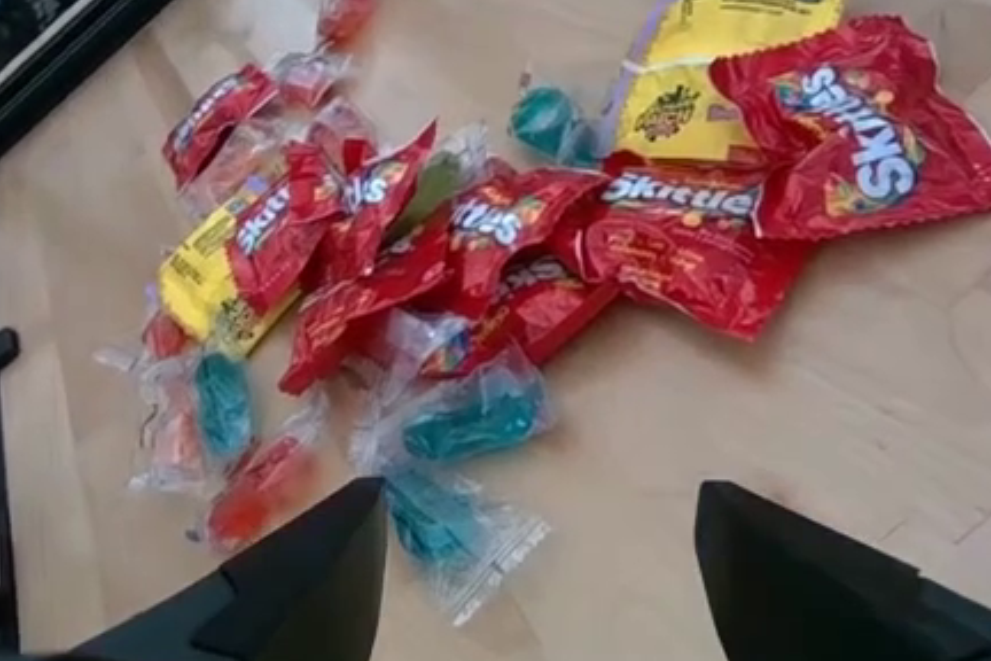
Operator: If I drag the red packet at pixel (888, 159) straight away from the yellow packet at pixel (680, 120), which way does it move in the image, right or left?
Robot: Right.
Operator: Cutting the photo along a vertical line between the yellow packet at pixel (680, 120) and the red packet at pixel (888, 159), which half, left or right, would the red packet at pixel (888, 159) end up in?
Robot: Right.
